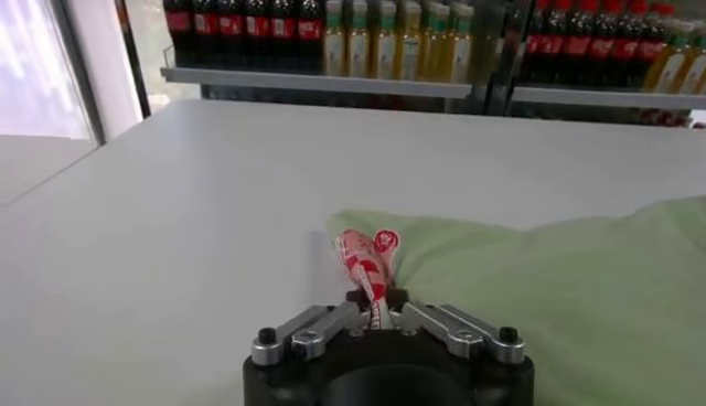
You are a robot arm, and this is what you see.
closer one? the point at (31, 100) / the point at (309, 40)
the point at (309, 40)
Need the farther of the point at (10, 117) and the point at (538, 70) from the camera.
the point at (10, 117)
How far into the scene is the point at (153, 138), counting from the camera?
about 40.6 cm
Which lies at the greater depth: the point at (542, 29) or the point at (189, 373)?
the point at (542, 29)
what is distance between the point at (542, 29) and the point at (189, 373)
about 110.9 cm
